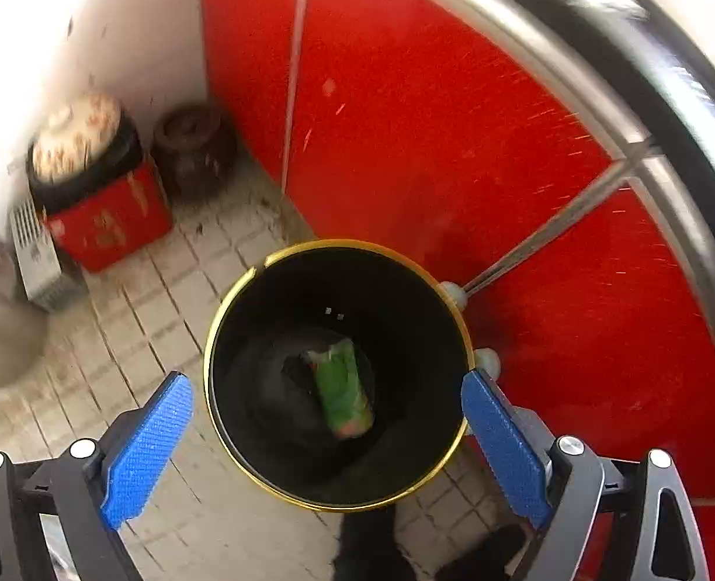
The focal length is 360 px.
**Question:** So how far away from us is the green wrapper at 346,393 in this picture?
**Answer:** 47.9 centimetres

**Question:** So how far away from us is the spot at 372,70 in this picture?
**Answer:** 34.3 centimetres

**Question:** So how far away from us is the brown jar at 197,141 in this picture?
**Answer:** 69.0 centimetres

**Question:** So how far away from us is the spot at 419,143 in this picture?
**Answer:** 36.0 centimetres

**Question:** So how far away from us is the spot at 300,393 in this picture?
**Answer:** 48.3 centimetres

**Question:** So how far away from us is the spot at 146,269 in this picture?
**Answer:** 76.9 centimetres

